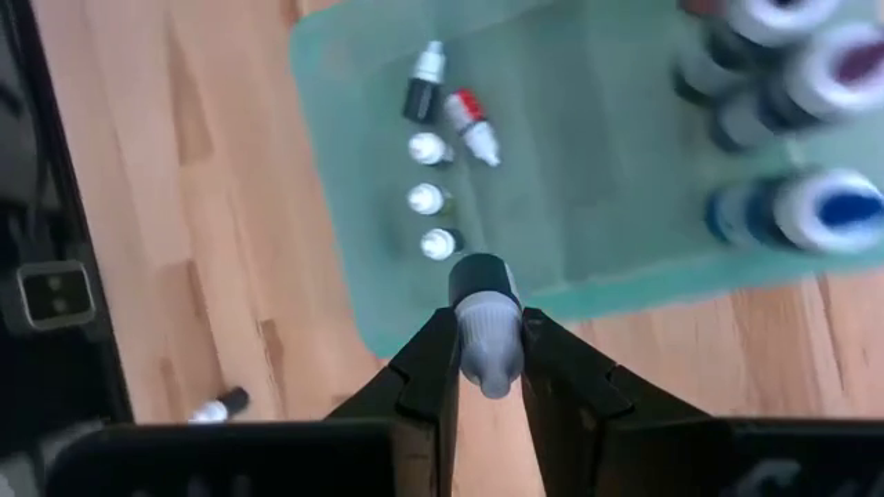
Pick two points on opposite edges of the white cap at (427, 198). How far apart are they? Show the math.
True size ≈ 2.1 cm
Edges: (408, 198), (444, 198)
Apparent size = 444 − 408 = 36 px
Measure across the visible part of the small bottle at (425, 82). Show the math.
True size ≈ 5.0 cm
Edges: (417, 123), (434, 40)
Apparent size = √((434 − 417)² + (123 − 40)²) = 85 px
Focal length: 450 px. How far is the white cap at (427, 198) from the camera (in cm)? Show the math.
Distance = focal length × true size ÷ apparent size = 450 × 2.1 ÷ 36 = 26.2 cm
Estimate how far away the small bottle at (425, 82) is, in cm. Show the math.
Distance = focal length × true size ÷ apparent size = 450 × 5.0 ÷ 85 = 26.5 cm
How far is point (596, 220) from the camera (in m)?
0.268
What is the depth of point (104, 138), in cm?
35.7
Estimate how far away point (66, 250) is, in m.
0.353
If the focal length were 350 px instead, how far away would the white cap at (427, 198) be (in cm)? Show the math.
Distance = focal length × true size ÷ apparent size = 350 × 2.1 ÷ 36 = 20.4 cm
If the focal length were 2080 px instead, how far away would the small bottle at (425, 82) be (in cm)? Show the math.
Distance = focal length × true size ÷ apparent size = 2080 × 5.0 ÷ 85 = 122.4 cm
